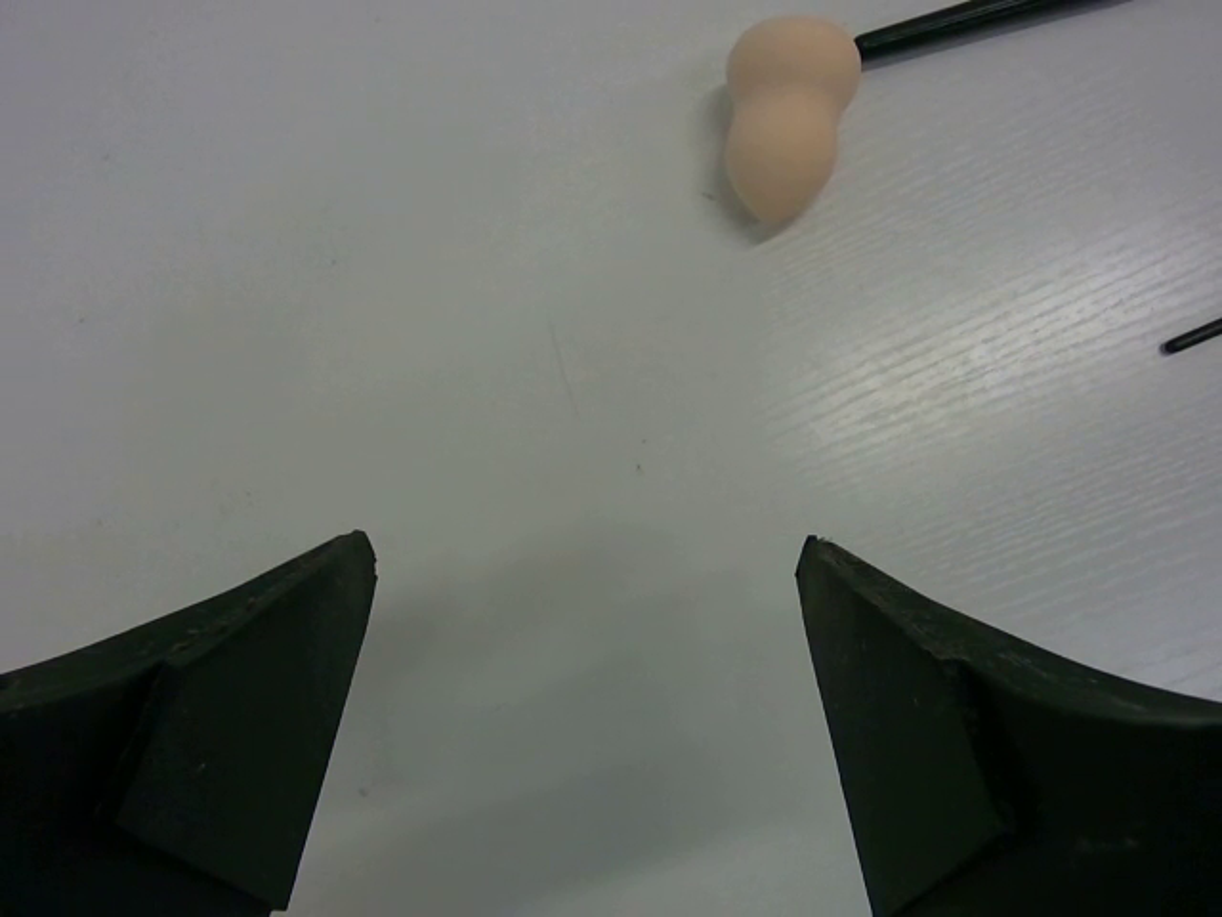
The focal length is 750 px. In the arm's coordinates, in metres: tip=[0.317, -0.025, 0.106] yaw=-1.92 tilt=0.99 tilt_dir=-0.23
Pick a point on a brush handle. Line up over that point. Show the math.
Brush handle: at (902, 42)
Spot straight below the gripper: (651, 547)
Gap right in the picture ≈ 0.085 m
Gap up in the picture ≈ 0.159 m
Picture right, in the arm's axes = (cos(yaw), sin(yaw)) = (cos(-1.92), sin(-1.92)) = (-0.342, -0.940)
Picture up, in the arm's axes = (-sin(yaw), cos(yaw)) = (0.940, -0.342)
Move = gap right · picture right + gap up · picture up = 0.085 · (-0.342, -0.940) + 0.159 · (0.940, -0.342) = (0.120, -0.134) m
New position = tip + move = (0.317, -0.025) + (0.120, -0.134) = (0.437, -0.159) m
Length of the move = √(0.120² + (-0.134)²) = 0.180 m
Lined up to begin with (within 0.02 m)? 0.180 ≥ 0.02, so no
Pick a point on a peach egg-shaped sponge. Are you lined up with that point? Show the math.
Peach egg-shaped sponge: at (795, 65)
Spot straight below the gripper: (651, 547)
Gap right in the picture ≈ 0.049 m
Gap up in the picture ≈ 0.137 m
Picture right, in the arm's axes = (cos(yaw), sin(yaw)) = (cos(-1.92), sin(-1.92)) = (-0.342, -0.940)
Picture up, in the arm's axes = (-sin(yaw), cos(yaw)) = (0.940, -0.342)
Move = gap right · picture right + gap up · picture up = 0.049 · (-0.342, -0.940) + 0.137 · (0.940, -0.342) = (0.112, -0.093) m
New position = tip + move = (0.317, -0.025) + (0.112, -0.093) = (0.429, -0.118) m
Length of the move = √(0.112² + (-0.093)²) = 0.146 m
Lined up (within 0.02 m)? 0.146 ≥ 0.02, so no
